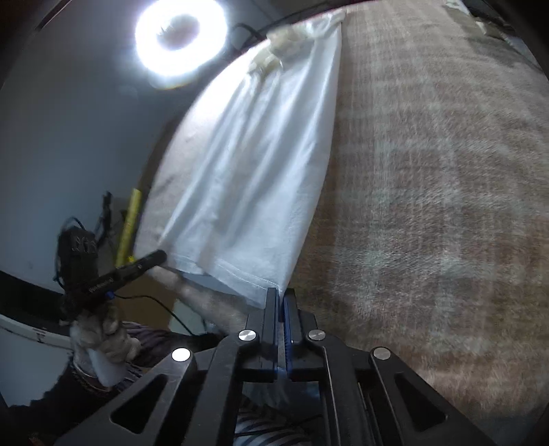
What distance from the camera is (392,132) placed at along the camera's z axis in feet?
0.376

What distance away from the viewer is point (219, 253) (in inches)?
7.61

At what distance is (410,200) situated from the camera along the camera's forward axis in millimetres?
99

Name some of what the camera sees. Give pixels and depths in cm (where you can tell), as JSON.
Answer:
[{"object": "ring light", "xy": [180, 38]}, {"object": "shirt", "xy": [261, 178], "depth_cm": 18.2}]

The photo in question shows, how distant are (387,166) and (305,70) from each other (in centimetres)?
17.0

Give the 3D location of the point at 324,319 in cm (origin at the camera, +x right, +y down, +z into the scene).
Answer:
(2.7, 4.7, 11.3)

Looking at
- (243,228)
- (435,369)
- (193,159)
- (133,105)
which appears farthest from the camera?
(133,105)

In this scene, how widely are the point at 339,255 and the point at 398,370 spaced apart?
0.074 meters

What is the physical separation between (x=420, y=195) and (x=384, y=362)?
8.7 centimetres

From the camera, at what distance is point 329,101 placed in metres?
0.147

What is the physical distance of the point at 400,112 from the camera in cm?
11.3

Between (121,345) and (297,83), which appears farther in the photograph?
(121,345)

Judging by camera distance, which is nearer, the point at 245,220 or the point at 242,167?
the point at 245,220

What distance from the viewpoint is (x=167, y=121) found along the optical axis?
2.116 meters

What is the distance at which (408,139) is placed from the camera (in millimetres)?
106

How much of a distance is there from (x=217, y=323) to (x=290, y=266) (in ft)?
0.340

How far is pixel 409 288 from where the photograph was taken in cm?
8.8

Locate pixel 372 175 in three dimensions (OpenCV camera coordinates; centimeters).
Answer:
(5.9, -3.9, 11.8)
